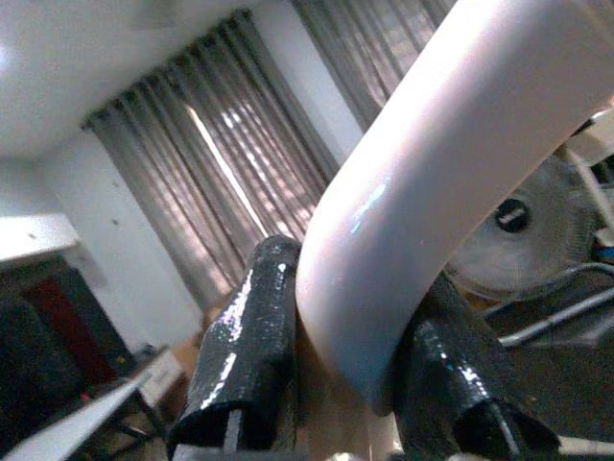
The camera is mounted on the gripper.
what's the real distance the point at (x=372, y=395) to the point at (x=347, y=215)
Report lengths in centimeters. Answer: 3.1 centimeters
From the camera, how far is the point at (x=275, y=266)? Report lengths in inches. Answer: 2.9 inches
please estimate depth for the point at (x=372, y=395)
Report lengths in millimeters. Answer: 65 millimeters
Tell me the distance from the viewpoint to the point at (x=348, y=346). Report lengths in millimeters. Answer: 63 millimeters
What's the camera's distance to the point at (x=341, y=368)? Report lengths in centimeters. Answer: 6.4 centimeters
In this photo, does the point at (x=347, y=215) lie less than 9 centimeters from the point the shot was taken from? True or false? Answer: true
